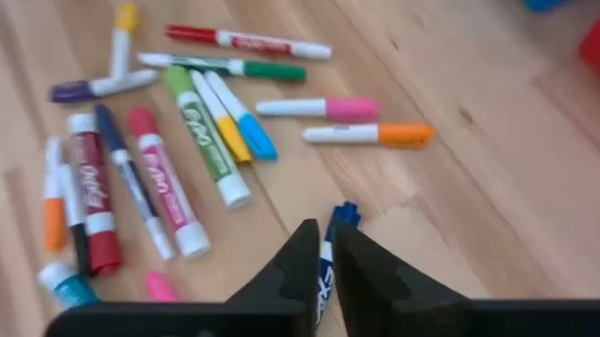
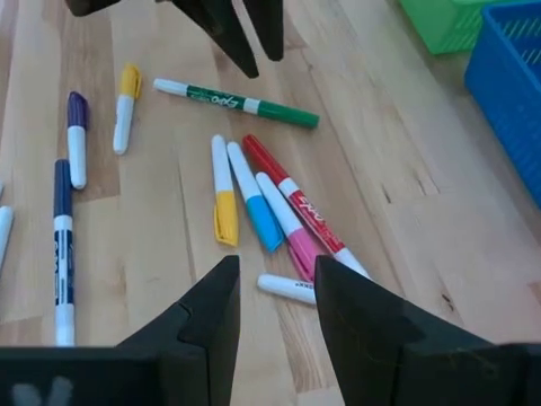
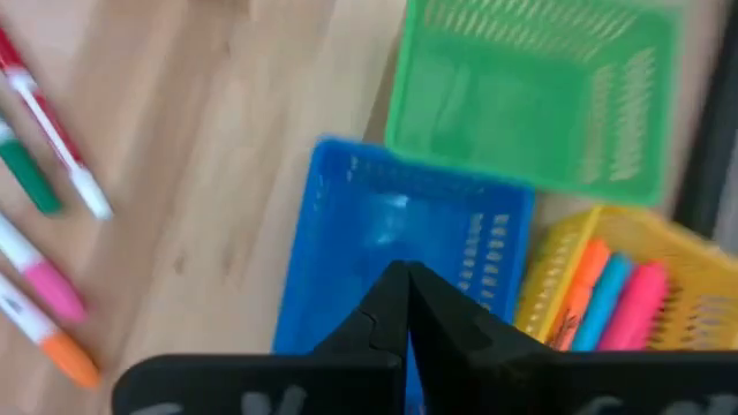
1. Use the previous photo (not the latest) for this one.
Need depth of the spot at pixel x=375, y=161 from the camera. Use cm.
27.3 centimeters or so.
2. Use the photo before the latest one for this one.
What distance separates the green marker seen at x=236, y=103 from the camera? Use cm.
It's roughly 28.2 centimeters from the lens.
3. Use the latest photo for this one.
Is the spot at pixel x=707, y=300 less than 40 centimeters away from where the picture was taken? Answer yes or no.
Yes
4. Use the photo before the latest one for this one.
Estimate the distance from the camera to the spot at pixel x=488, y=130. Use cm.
About 29.0 centimeters from the camera.
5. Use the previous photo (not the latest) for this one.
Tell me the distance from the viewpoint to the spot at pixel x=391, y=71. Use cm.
About 31.6 centimeters from the camera.
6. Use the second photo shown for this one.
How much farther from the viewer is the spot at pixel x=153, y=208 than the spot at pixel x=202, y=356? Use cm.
Approximately 19.1 centimeters.
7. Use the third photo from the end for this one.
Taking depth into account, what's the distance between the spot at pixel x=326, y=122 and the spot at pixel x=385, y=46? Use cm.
Looks like 7.6 centimeters.
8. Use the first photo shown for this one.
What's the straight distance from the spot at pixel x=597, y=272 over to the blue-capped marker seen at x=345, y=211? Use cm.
Close to 15.1 centimeters.
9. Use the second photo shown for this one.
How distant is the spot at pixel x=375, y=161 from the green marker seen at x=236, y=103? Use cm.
roughly 11.4 centimeters
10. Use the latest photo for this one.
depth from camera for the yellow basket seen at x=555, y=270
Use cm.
Depth: 20.4 centimeters.
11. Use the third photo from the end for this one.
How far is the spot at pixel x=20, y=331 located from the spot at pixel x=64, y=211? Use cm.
It's about 8.4 centimeters.
